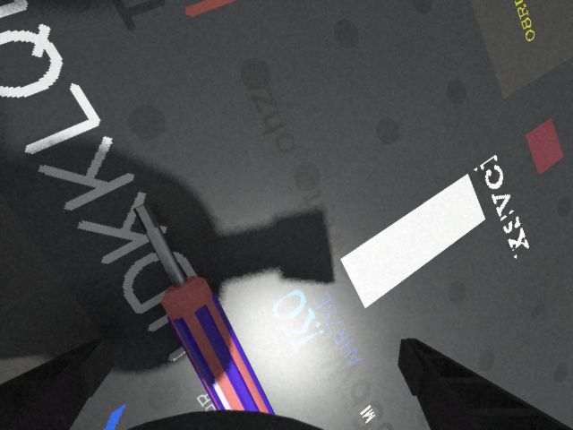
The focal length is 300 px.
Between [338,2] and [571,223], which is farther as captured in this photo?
[571,223]

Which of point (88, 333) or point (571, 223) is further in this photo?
point (571, 223)

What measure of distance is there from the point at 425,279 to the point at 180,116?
15.3cm

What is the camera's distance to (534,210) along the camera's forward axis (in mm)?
195

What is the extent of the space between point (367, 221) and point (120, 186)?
0.383 feet

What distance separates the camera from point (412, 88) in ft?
0.53

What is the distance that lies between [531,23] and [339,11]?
0.13 meters

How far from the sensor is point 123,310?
0.12m

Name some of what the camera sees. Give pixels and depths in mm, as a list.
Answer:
- screwdriver (205,331): 115 mm

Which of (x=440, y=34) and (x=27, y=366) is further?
(x=440, y=34)

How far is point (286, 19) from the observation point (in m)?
0.14

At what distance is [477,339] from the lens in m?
0.18

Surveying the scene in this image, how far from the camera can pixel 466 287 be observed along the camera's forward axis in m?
0.18

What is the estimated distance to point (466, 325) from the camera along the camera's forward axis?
7.15 inches

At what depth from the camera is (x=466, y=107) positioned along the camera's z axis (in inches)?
6.84

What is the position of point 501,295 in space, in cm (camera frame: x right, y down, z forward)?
(13.7, 5.1, 19.0)

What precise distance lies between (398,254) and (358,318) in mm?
41

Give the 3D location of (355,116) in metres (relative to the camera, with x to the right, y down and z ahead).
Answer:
(0.035, -0.050, 0.152)
